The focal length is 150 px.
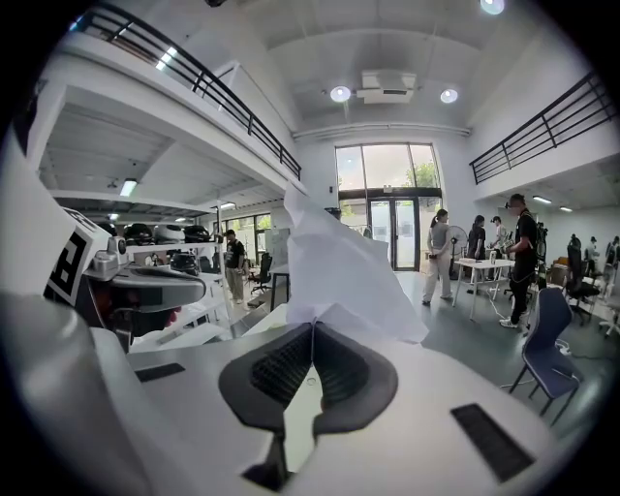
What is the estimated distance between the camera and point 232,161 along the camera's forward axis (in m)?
2.019

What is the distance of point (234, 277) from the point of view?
12.152ft

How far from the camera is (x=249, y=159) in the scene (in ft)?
7.411

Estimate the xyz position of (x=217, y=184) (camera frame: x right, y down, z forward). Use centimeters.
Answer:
(-257.4, -176.5, 326.2)

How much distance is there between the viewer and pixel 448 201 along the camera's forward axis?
3909 millimetres

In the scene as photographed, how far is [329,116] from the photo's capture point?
14.777 ft

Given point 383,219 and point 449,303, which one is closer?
point 449,303

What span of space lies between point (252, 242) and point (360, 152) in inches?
228.43

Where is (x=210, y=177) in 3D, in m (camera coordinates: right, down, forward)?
(-2.477, -1.749, 2.842)

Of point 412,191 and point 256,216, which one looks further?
point 256,216

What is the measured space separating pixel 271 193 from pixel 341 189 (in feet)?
8.280

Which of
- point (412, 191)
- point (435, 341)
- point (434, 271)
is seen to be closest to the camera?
point (435, 341)

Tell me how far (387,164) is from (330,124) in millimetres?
2603

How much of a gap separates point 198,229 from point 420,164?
22.520 feet

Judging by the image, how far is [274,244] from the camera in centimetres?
531.1

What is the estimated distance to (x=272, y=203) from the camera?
18.238 ft

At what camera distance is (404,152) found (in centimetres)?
449.6

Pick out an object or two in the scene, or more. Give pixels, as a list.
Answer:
- sheet [340,272]
